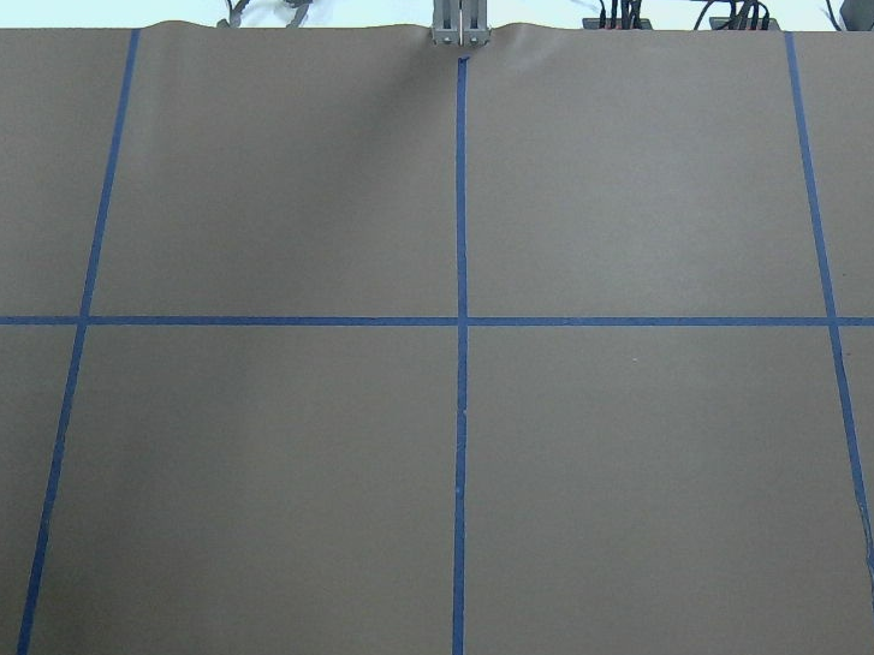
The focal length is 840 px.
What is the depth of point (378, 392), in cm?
86.7
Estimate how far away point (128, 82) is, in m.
1.010
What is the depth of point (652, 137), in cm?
98.7
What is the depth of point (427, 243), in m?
0.933
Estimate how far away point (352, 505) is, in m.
0.828
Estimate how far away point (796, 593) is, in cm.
80.0
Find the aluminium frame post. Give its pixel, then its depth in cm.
(459, 18), 98.7 cm
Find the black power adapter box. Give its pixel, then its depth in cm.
(863, 11), 114.2 cm
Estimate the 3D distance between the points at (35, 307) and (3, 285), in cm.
4.8
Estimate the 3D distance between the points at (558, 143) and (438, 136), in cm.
14.1
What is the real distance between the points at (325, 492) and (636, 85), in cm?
61.8
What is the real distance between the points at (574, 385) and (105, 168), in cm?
59.4
